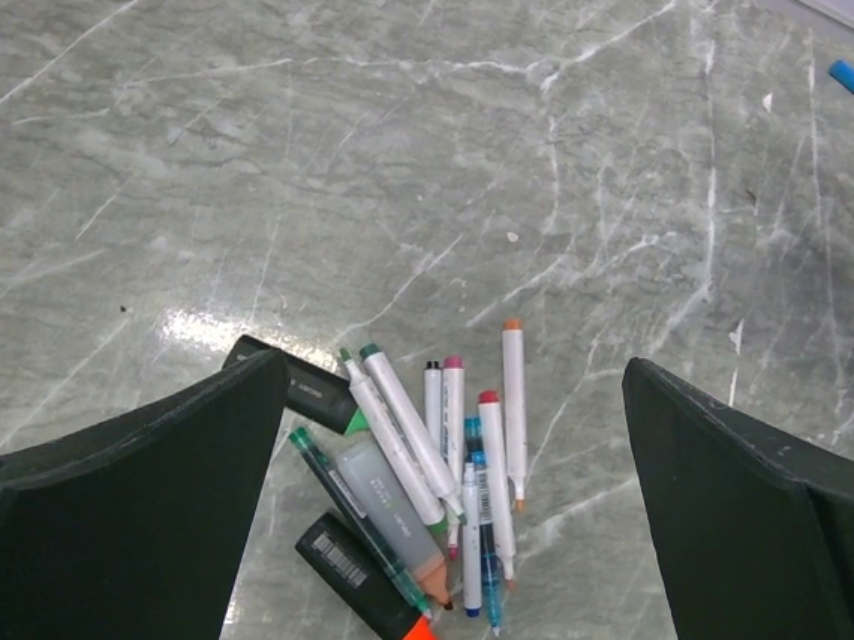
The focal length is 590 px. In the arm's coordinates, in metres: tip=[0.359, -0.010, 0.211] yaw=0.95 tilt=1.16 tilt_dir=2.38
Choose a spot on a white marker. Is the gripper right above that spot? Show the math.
White marker: at (370, 403)
Going straight down, the gripper lands at: (370, 411)
Gap right in the picture ≈ 0.000 m
Gap up in the picture ≈ 0.004 m
Picture right, in the arm's axes = (cos(yaw), sin(yaw)) = (cos(0.95), sin(0.95)) = (0.582, 0.813)
Picture up, in the arm's axes = (-sin(yaw), cos(yaw)) = (-0.813, 0.582)
Move = gap right × picture right + gap up × picture up = 0.000 × (0.582, 0.813) + 0.004 × (-0.813, 0.582) = (-0.003, 0.002) m
Goal = tip + move = (0.359, -0.010) + (-0.003, 0.002) = (0.356, -0.008) m
Distance to move = √((-0.003)² + 0.002²) = 0.004 m
Lined up (within 0.02 m)? 0.004 < 0.02, so yes
